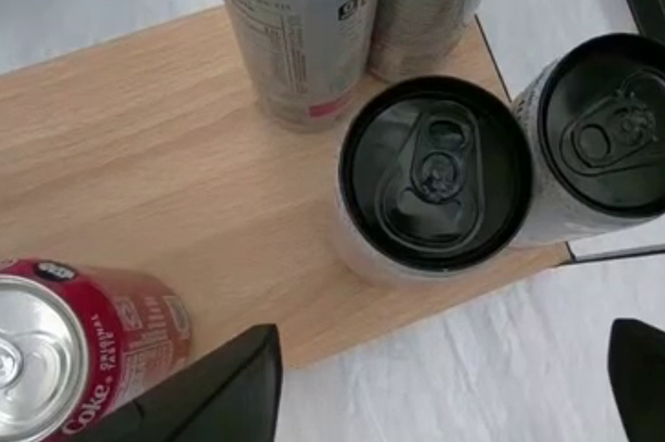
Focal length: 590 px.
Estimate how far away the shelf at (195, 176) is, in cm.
31.1
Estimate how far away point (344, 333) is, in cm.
30.3
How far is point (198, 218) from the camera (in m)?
0.303
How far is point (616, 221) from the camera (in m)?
0.166
